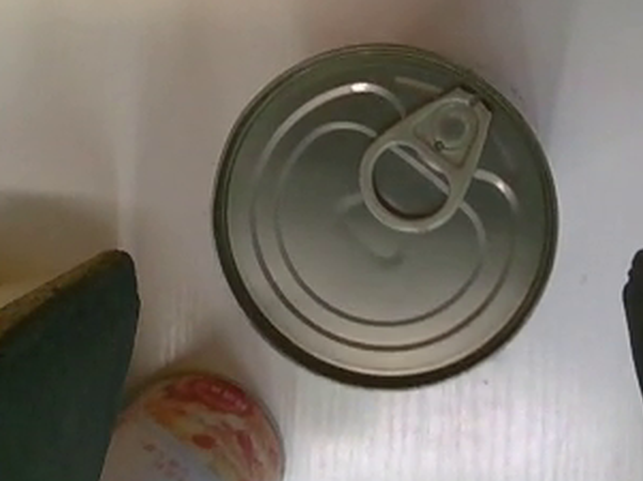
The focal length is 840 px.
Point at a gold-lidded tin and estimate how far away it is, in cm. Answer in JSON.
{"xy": [385, 212], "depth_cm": 17.8}
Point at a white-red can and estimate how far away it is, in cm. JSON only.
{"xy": [195, 458], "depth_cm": 24.9}
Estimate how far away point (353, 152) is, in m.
0.178
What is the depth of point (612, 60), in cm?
27.0
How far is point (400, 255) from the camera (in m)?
0.179
